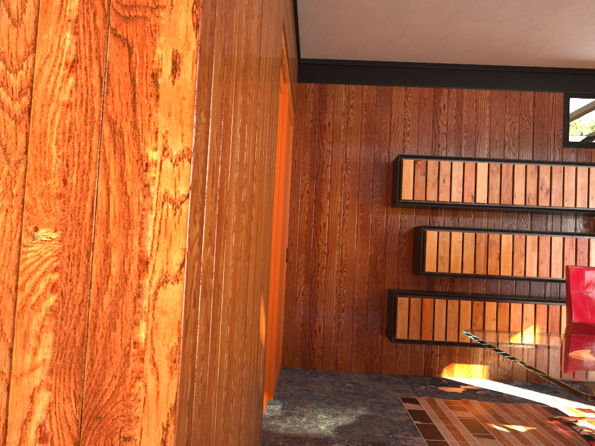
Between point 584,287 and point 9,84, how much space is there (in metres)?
3.24

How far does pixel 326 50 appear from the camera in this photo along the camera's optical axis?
4131 mm

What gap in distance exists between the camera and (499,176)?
155 inches

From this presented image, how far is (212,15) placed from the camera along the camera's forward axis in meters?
0.94

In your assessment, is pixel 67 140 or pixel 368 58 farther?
pixel 368 58

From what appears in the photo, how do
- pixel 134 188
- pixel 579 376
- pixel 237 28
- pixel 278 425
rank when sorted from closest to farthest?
pixel 134 188, pixel 237 28, pixel 579 376, pixel 278 425

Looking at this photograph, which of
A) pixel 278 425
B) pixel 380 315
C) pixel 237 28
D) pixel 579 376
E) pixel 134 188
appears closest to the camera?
pixel 134 188

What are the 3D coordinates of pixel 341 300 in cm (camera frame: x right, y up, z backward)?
(36, -64, -423)

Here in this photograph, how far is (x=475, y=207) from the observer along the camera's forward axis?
3941 millimetres

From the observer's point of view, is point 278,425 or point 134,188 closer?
point 134,188

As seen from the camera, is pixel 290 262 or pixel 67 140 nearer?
pixel 67 140

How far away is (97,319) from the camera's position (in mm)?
825

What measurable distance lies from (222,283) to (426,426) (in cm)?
223

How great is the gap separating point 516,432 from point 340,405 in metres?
1.02

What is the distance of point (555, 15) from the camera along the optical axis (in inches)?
133

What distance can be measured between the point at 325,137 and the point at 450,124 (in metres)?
1.05

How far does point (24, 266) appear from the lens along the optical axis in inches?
32.7

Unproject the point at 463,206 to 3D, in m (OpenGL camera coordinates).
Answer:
(1.27, 0.13, -3.95)

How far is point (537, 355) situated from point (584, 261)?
2.43 meters

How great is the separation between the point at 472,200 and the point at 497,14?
51.9 inches

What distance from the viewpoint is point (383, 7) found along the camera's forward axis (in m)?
3.37

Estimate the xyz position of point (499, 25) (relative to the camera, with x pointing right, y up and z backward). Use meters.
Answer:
(1.39, 1.36, -3.54)

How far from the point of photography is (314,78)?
4.33 metres
